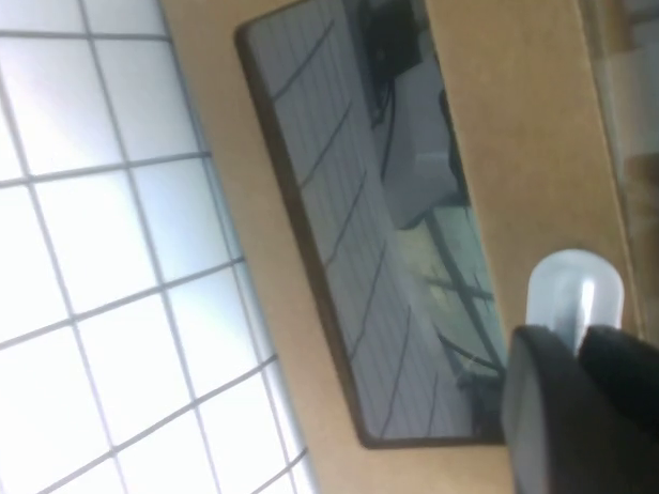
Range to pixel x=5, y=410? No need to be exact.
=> 20cm.
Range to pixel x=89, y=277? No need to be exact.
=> 24cm.
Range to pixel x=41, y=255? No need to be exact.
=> 22cm.
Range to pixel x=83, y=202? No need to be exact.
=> 24cm.
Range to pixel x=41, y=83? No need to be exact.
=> 23cm.
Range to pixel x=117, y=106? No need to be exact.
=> 26cm.
